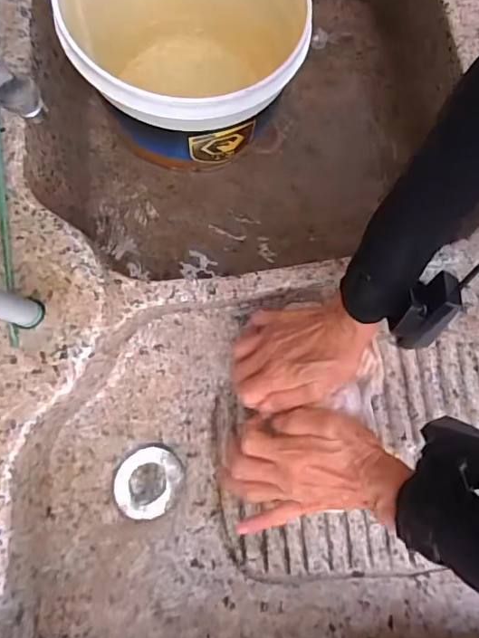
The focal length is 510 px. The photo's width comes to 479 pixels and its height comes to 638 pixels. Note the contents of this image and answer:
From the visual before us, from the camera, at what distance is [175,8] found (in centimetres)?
64.9

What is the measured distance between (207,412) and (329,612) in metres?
0.198

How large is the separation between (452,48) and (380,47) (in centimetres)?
22.3

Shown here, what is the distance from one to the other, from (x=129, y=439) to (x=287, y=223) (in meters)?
0.330

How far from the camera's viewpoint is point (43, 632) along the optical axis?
512 millimetres

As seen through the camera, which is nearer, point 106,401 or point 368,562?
point 368,562

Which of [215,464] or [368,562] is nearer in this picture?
[368,562]

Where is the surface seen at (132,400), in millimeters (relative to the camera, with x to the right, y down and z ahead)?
(-96, 69, 545)

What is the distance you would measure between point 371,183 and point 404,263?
1.225 feet

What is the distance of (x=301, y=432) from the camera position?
17.07 inches

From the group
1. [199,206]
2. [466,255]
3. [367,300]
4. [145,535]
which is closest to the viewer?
[367,300]

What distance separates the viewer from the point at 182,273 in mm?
655

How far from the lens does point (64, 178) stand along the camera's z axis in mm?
608

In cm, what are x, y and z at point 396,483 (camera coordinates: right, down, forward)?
(12.3, 11.8, 40.2)

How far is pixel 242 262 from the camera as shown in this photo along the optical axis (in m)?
0.677

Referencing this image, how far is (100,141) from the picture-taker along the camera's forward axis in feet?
2.320

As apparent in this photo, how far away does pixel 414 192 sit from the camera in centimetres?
33.7

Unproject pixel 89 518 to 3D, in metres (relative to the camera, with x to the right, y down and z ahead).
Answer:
(-0.126, 0.168, 0.533)

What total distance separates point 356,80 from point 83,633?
712 millimetres

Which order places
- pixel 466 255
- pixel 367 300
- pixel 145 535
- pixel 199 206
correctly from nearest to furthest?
pixel 367 300 < pixel 466 255 < pixel 145 535 < pixel 199 206

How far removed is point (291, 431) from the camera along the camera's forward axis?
44.1 centimetres

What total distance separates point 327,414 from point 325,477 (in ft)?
0.153
